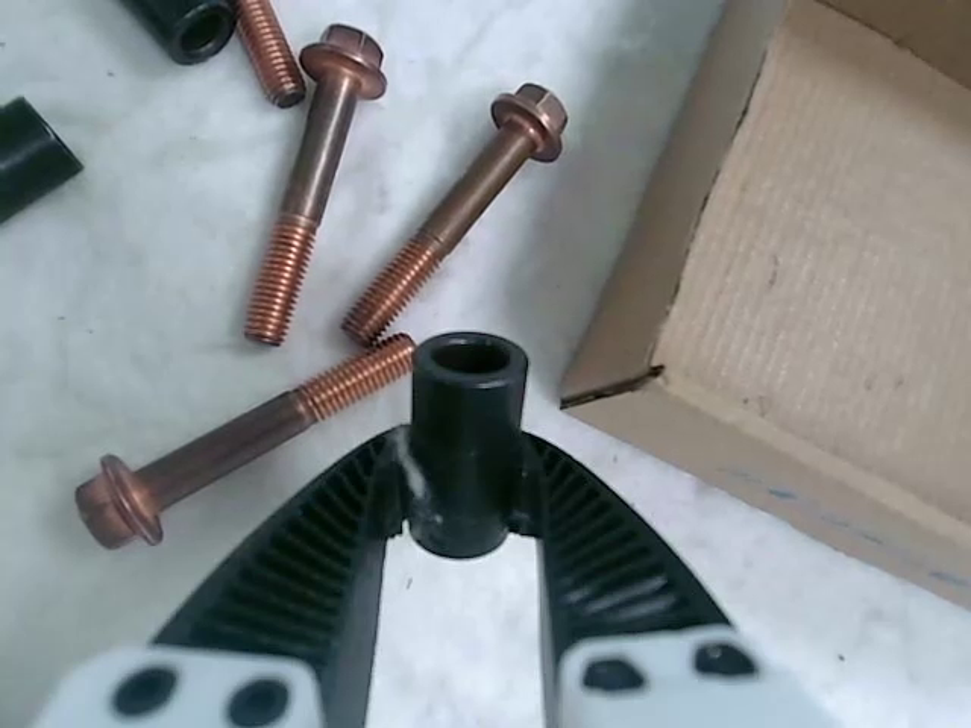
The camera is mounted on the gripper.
Query: Let me know the length of the black sleeve at (466, 433).
A: 1.0 cm
B: 2.0 cm
C: 0.5 cm
D: 4.3 cm
Result: D
Query: Width of the black sleeve at (466, 433) please.
Result: 2.1 cm
Query: Which is more close to camera, the cardboard box at (820, 258) or the black sleeve at (466, 433)?
A: the black sleeve
B: the cardboard box
Result: A
